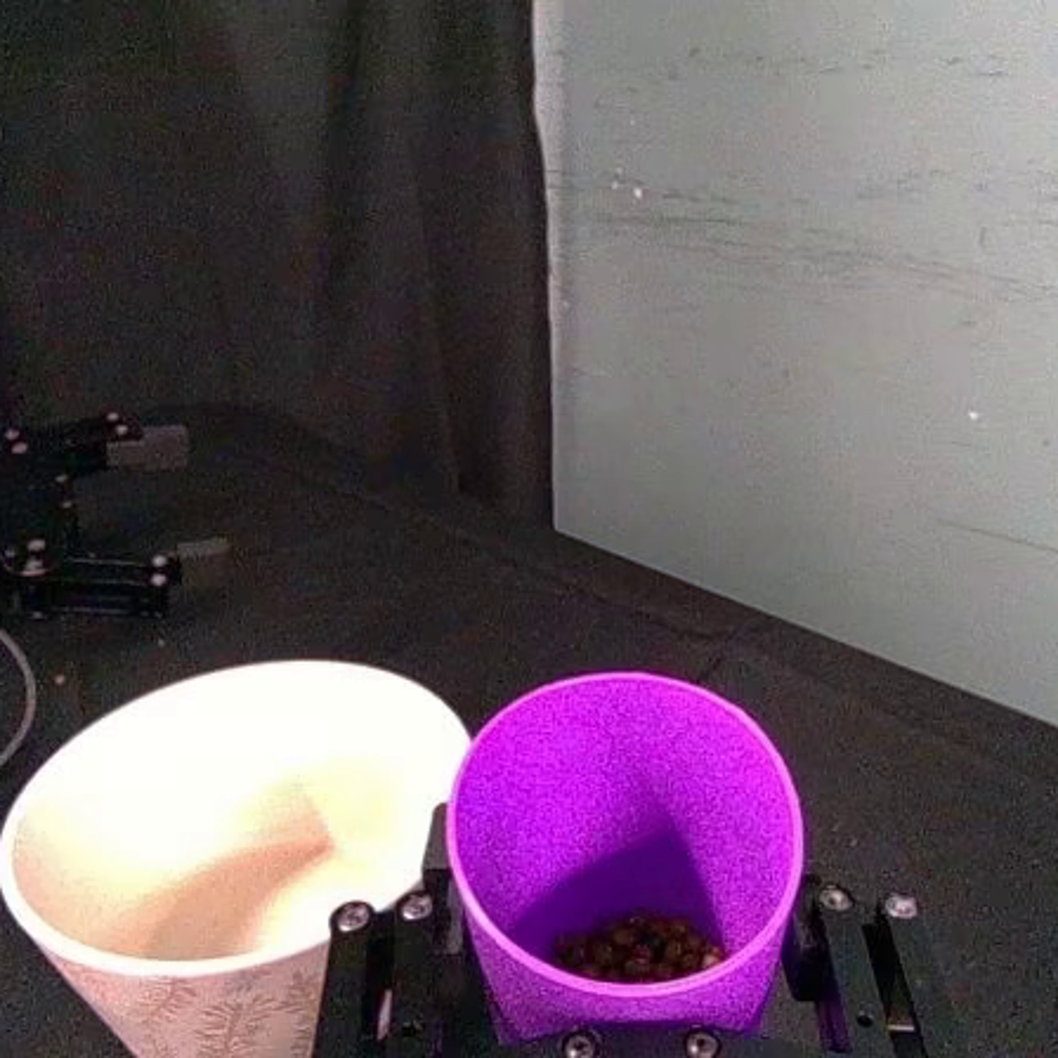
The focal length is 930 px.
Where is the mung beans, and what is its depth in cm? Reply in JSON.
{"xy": [638, 950], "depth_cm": 16.6}
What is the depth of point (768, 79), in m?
0.726
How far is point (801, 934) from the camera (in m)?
0.137
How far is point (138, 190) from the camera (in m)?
0.782
